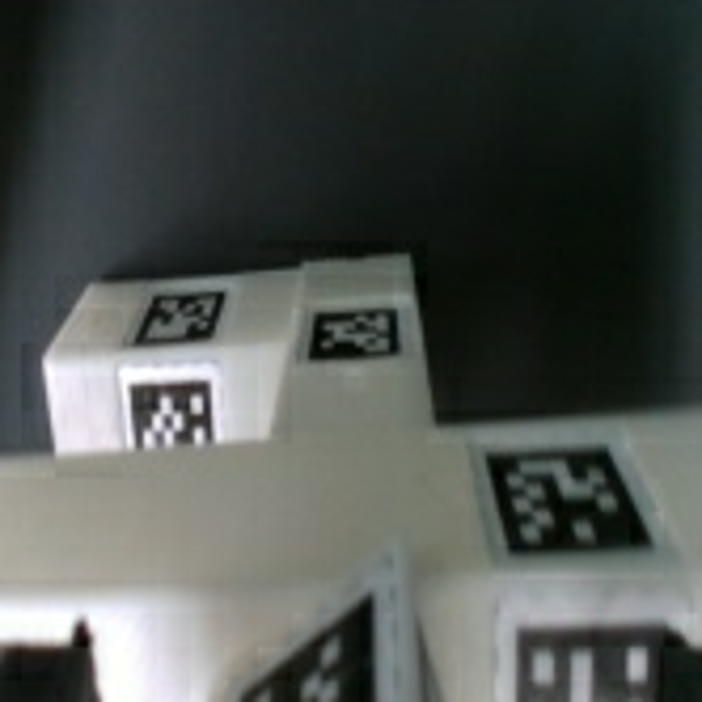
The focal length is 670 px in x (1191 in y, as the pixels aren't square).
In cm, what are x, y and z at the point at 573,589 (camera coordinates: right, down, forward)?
(2.9, 1.8, 8.9)

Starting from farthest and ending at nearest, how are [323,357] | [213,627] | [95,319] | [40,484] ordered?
[95,319] → [323,357] → [40,484] → [213,627]

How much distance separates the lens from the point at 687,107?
0.577 feet

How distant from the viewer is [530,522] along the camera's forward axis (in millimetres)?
97

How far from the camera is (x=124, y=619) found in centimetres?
9.3

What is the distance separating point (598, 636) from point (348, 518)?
35 mm

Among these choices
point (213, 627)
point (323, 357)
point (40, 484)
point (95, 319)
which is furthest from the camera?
point (95, 319)

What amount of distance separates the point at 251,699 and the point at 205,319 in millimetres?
93

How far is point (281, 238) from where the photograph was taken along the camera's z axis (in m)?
0.185

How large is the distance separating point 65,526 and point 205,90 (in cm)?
9.1

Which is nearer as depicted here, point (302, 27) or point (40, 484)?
point (40, 484)

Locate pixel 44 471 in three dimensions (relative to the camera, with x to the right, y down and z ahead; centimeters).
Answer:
(-5.4, 1.2, 11.6)

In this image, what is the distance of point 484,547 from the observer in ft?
0.306

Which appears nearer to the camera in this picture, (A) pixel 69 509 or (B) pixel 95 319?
(A) pixel 69 509

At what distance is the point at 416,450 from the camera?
11.1cm

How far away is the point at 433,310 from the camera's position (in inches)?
7.37

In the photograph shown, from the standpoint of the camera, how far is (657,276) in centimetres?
18.4

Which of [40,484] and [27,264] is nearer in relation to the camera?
[40,484]

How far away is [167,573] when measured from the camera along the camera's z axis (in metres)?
0.096

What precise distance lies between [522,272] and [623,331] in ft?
0.098

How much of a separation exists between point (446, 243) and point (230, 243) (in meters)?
0.060

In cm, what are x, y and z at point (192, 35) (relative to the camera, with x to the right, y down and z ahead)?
(-4.2, -4.7, 17.5)

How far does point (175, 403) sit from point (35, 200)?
0.195ft
